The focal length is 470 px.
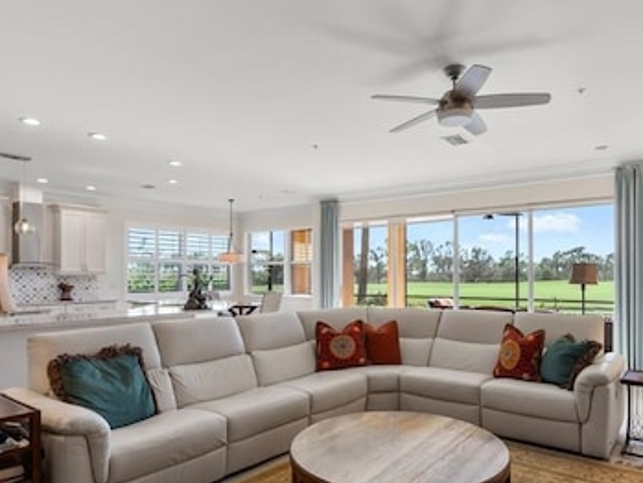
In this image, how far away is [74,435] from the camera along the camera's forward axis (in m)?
2.26

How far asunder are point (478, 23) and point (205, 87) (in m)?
1.97

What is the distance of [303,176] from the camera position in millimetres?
6609

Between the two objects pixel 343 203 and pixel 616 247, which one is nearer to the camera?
pixel 616 247

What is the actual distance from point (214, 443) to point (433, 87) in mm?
2813

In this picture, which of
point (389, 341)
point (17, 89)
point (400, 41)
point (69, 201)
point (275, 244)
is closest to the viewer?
point (400, 41)

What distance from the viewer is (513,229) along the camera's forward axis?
637 centimetres

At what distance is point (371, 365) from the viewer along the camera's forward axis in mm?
4353

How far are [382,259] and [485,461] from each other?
591cm

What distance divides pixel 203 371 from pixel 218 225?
6901 mm

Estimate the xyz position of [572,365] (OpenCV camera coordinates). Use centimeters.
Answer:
(188, 94, 329)

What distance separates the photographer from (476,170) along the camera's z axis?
608cm

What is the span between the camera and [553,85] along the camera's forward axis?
334 cm

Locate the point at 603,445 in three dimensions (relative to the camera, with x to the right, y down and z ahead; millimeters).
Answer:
(1919, 1383, 2926)

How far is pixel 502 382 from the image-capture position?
353 centimetres

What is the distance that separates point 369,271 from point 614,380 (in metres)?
5.37

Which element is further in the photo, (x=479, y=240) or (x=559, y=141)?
(x=479, y=240)

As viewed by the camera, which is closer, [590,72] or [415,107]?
[590,72]

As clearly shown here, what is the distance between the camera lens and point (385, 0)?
2410 millimetres

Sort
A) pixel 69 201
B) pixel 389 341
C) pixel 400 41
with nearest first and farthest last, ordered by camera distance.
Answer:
pixel 400 41 < pixel 389 341 < pixel 69 201

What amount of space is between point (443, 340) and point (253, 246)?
6472 millimetres

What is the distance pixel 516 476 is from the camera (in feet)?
9.11

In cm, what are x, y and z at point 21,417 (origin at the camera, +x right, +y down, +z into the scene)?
(-134, 81, 219)
